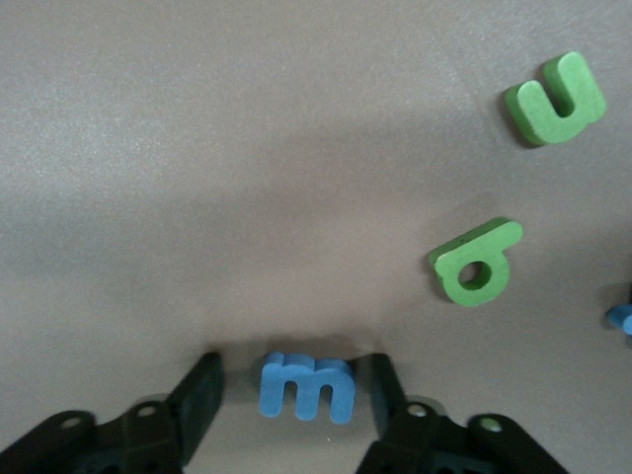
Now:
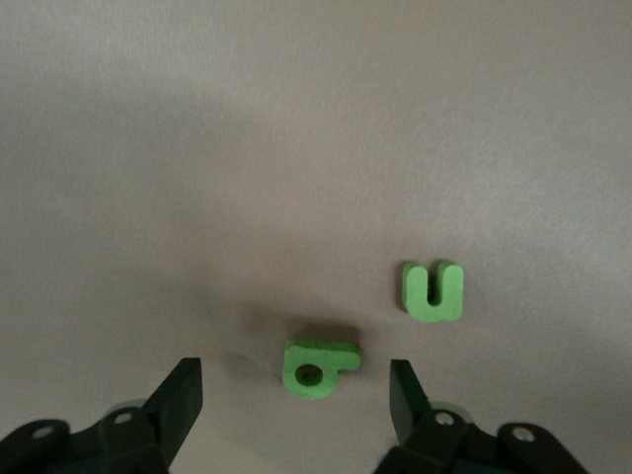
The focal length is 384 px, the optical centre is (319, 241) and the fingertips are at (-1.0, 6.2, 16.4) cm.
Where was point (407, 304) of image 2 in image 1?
[536, 134]
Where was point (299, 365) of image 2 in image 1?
[459, 271]
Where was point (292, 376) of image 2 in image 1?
[457, 287]
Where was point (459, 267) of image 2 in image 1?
[573, 51]
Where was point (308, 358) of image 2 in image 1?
[463, 258]
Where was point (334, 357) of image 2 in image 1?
[490, 241]
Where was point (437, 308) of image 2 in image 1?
[574, 115]
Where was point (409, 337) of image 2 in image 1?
[557, 170]
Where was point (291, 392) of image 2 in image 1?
[466, 304]
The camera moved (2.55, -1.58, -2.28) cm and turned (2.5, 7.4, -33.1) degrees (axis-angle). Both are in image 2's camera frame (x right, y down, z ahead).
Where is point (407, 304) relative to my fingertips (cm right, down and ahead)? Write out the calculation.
Match in image 1: (536, 134)
Lens distortion: small
With the camera's turn undone = (536, 134) rotated by (-2.5, -7.4, 33.1) degrees = (493, 270)
Shift in x = 493 - 407 = 86 px
Pixels from centre = 493 - 319 = 174 px
Depth = (focal length * move right - pixels from centre * move ahead) / shift = (384 * 2.55 - 174 * (-2.28)) / 86 = (979.2 - (-396.72)) / 86 = 1375.92 / 86 = 16.0 cm
Right of the camera = (x - centre x) * depth / focal length = (407 - 319) * 16.0 / 384 = 3.7 cm
Down from the camera = (y - centre y) * depth / focal length = (304 - 241) * 16.0 / 384 = 2.6 cm
From the fingertips = (right, down, depth) - fingertips = (3.7, 2.6, 16.0) - (-1.0, 6.2, 16.4) = (4.7, -3.6, -0.4) cm
Between the fingers? no
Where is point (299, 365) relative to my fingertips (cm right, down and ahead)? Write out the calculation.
Match in image 1: (459, 271)
Lens distortion: small
With the camera's turn undone = (459, 271) rotated by (-2.5, -7.4, 33.1) degrees = (366, 342)
Shift in x = 366 - 299 = 67 px
Pixels from centre = 366 - 319 = 47 px
Depth = (focal length * move right - pixels from centre * move ahead) / shift = (384 * 2.55 - 47 * (-2.28)) / 67 = (979.2 - (-107.16)) / 67 = 1086.36 / 67 = 16.2 cm
Right of the camera = (x - centre x) * depth / focal length = (299 - 319) * 16.2 / 384 = -0.8 cm
Down from the camera = (y - centre y) * depth / focal length = (365 - 241) * 16.2 / 384 = 5.2 cm
From the fingertips = (right, down, depth) - fingertips = (-0.8, 5.2, 16.2) - (-1.0, 6.2, 16.4) = (0.2, -1.0, -0.2) cm
Between the fingers? yes
